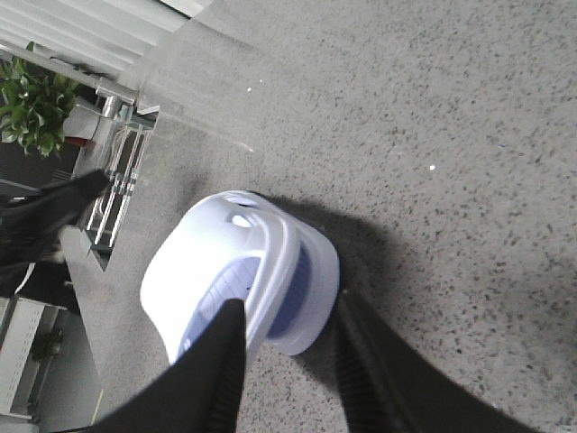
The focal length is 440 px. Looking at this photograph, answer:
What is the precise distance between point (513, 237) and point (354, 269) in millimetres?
101

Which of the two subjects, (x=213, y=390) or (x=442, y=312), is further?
(x=442, y=312)

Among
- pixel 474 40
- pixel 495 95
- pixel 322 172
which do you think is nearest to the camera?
pixel 495 95

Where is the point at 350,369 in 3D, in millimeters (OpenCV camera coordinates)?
(13, 36, 97)

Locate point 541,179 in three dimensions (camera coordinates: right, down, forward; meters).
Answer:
(0.109, -0.012, 0.195)

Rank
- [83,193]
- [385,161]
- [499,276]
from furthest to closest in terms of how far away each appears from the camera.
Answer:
[83,193], [385,161], [499,276]

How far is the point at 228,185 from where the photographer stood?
18.82 inches

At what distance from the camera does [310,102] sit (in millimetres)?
382

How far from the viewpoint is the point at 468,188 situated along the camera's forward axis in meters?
0.224

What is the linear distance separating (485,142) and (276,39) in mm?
327

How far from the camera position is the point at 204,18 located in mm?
791

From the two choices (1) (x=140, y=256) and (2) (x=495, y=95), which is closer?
(2) (x=495, y=95)

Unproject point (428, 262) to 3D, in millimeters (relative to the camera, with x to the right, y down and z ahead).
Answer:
(71, 29, 230)

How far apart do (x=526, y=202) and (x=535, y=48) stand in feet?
0.259

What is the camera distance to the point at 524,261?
19.0 cm

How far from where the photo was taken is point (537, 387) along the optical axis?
17.1 centimetres

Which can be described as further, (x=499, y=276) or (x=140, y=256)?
(x=140, y=256)

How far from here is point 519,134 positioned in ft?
0.687

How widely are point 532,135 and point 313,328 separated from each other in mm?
156

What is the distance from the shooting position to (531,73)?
21.4 cm

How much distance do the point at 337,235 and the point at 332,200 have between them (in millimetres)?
29

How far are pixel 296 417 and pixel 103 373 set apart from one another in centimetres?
48.2

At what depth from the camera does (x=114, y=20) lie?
101.8 cm
